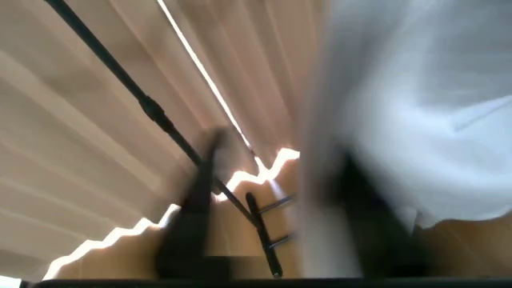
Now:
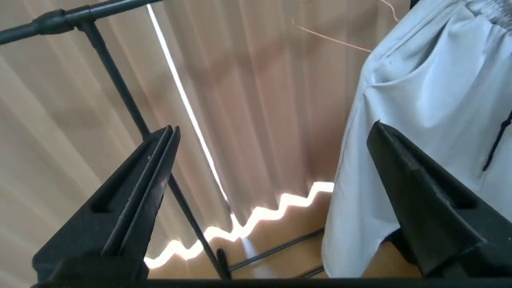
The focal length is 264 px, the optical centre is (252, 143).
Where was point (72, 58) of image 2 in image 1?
[46, 13]
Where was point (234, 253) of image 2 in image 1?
[262, 195]
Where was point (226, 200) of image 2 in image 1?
[249, 145]
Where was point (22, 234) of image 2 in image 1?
[63, 196]
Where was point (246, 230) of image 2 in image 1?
[272, 172]
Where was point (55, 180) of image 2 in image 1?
[75, 146]
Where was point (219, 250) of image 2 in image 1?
[248, 194]
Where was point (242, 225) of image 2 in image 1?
[268, 167]
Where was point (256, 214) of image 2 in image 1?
[282, 155]
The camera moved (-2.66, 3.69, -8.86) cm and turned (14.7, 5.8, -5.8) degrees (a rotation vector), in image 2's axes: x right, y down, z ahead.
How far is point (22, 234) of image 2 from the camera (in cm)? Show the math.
Same point in image 1: (63, 196)
Lens distortion: small
Without the rotation = (63, 196) rotated by (-14.7, -5.8, 5.8) degrees = (-9, 255)
Parallax in x = -9 - 22 = -31 px
Pixels from centre = -9 - 252 = -261 px
Depth = (focal length × move right - pixels from centre × move ahead) / parallax = (264 × (-2.66) - (-261) × (-8.86)) / (-31) = (-702.24 - 2312.46) / (-31) = -3014.7 / (-31) = 97.2 cm
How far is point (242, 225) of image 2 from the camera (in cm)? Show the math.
Same point in image 1: (268, 167)
Lens distortion: small
Without the rotation = (268, 167) rotated by (-14.7, -5.8, 5.8) degrees = (235, 239)
Parallax in y = 239 - 225 = 14 px
Pixels from centre = 239 - 143 = 96 px
Depth = (focal length × move down - pixels from centre × move ahead) / parallax = (264 × 3.69 - 96 × (-8.86)) / 14 = (974.16 - (-850.56)) / 14 = 1824.72 / 14 = 130.3 cm
